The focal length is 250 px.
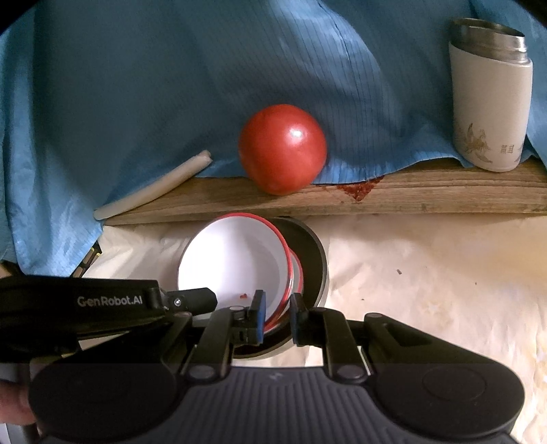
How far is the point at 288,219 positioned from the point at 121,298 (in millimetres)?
152

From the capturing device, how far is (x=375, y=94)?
17.1 cm

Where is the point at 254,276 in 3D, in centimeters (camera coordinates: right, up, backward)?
(-1.5, -2.6, -16.8)

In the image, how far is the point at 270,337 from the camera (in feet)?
0.515

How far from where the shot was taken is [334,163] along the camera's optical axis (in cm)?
20.2

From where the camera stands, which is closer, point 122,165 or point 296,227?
point 296,227

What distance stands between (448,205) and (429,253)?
58 millimetres

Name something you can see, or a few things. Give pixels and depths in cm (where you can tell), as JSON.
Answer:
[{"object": "cream tumbler", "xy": [489, 99]}, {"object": "wooden board", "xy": [410, 195], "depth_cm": 16.3}, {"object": "tomato", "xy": [282, 149], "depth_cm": 17.0}]

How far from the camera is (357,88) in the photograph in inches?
6.72

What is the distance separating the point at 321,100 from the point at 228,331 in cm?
18.8

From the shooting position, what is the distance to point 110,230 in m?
0.365

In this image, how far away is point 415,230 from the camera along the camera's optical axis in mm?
201

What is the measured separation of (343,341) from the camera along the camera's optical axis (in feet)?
0.233

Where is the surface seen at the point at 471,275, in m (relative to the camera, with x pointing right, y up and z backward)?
(0.163, -0.032, -0.166)

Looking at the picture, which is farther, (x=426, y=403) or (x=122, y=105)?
(x=122, y=105)

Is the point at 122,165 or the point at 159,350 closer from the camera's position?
the point at 159,350

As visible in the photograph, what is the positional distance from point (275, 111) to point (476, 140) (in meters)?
0.152

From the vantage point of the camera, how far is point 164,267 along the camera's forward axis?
318 mm
